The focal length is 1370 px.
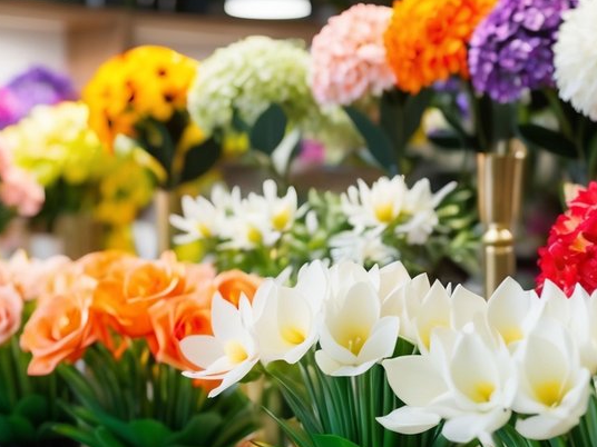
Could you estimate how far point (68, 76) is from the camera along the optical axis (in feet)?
20.8

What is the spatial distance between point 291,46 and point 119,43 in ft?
13.1

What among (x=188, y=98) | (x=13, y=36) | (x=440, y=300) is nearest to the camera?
(x=440, y=300)

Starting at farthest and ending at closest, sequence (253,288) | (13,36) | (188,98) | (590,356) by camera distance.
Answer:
1. (13,36)
2. (188,98)
3. (253,288)
4. (590,356)

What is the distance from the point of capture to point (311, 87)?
2063 mm

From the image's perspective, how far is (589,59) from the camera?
1.57 m

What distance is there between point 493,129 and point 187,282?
0.54 metres

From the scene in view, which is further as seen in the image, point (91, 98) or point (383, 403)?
point (91, 98)

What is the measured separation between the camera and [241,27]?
21.4 ft

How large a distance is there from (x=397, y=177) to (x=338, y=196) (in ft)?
0.81

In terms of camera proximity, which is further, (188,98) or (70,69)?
(70,69)

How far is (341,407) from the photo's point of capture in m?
1.21

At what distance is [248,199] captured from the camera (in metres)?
1.98

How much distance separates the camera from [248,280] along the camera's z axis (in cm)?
151

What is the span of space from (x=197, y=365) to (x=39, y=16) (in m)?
4.92

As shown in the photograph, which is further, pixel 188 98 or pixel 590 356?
pixel 188 98

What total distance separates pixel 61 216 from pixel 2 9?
10.4 ft

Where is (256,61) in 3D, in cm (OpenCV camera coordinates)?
(-6, -25, 219)

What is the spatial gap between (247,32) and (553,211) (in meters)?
2.03

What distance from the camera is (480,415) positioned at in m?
0.89

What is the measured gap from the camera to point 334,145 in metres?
2.37

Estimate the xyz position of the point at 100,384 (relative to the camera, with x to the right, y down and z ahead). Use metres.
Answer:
(-0.23, 0.18, 1.58)

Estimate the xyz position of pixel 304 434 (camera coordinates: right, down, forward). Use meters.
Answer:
(0.01, 0.19, 1.24)
